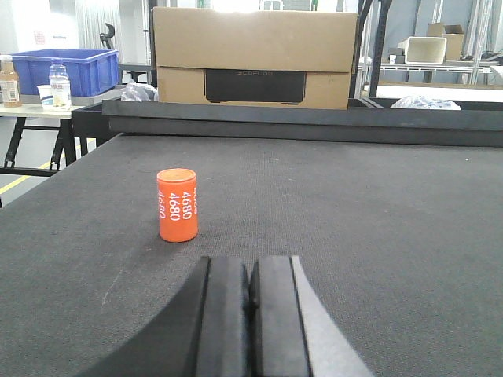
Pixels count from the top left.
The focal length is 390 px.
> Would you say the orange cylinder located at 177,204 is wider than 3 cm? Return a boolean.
true
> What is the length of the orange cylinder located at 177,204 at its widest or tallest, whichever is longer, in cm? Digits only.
8.7
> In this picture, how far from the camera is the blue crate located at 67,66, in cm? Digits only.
145.3
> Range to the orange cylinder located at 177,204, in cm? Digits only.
43.8
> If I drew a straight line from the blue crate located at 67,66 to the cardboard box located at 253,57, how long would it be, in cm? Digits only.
88.9
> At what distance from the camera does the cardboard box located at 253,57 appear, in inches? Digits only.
35.2
